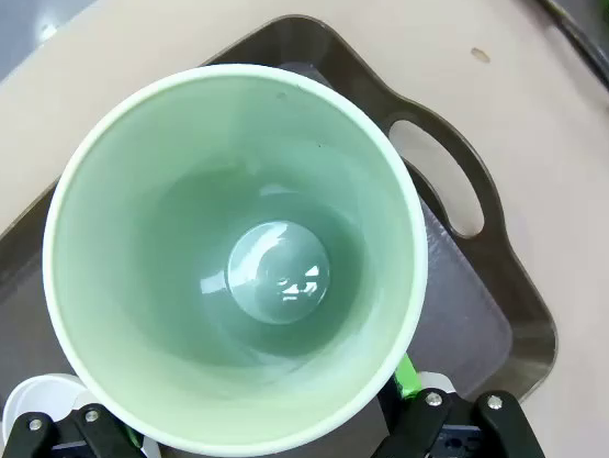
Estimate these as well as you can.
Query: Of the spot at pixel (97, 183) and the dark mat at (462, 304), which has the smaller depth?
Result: the spot at pixel (97, 183)
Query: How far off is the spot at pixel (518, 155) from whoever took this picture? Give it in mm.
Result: around 250mm
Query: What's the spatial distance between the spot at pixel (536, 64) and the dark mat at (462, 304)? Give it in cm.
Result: around 19.6cm
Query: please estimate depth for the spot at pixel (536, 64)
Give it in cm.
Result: around 25.8cm
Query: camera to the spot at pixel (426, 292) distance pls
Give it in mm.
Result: around 235mm
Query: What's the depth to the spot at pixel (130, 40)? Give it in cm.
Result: around 26.9cm
